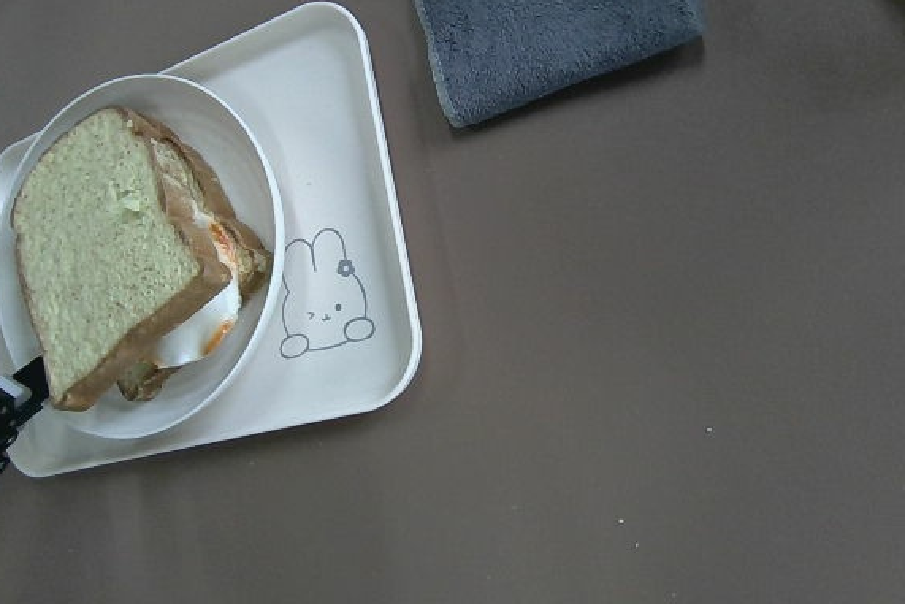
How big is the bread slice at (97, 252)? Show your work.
Actual size ≈ 12.6 cm
Edge pixels: (30, 314), (200, 159)
Size in pixels = sqrt((200 - 30)^2 + (314 - 159)^2) = 230 px
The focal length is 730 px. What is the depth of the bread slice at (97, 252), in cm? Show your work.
Distance = focal length * actual size / size in pixels = 730 * 12.6 / 230 = 40.0 cm
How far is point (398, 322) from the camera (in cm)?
36.7
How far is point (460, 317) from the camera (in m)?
0.355
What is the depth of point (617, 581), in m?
0.312
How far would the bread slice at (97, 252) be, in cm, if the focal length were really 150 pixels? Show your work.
Distance = focal length * actual size / size in pixels = 150 * 12.6 / 230 = 8.2 cm
